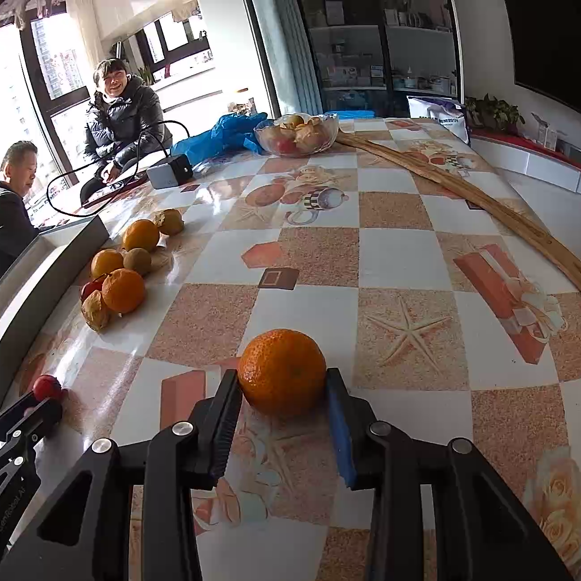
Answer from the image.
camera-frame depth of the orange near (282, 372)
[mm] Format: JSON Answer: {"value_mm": 102}
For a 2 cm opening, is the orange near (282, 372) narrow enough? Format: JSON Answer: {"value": false}
